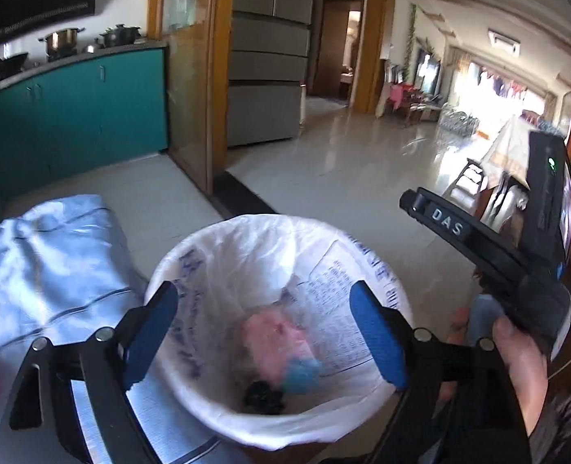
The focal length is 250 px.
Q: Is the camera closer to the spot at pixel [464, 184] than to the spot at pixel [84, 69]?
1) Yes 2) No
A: 2) No
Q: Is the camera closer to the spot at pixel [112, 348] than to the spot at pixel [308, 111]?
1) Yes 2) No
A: 1) Yes
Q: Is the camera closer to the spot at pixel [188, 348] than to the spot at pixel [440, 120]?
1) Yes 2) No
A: 1) Yes
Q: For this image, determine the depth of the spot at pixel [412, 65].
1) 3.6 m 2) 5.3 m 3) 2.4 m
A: 1) 3.6 m
